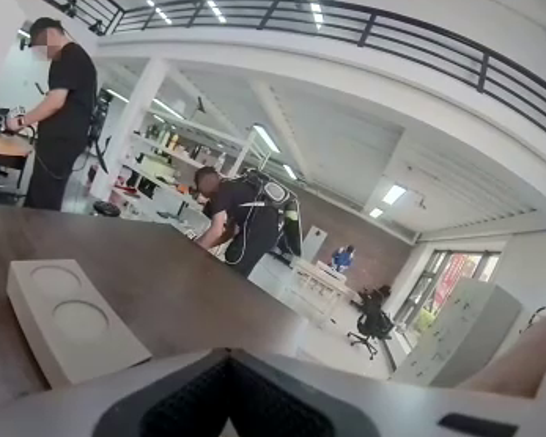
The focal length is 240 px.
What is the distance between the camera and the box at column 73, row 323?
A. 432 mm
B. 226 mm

B. 226 mm

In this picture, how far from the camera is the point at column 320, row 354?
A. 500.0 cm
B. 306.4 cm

B. 306.4 cm

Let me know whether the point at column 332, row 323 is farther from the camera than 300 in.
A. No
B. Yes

A. No

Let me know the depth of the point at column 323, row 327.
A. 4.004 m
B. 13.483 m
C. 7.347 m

A. 4.004 m

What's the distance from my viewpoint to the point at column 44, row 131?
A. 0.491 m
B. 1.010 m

B. 1.010 m

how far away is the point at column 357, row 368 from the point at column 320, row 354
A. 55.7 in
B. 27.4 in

B. 27.4 in

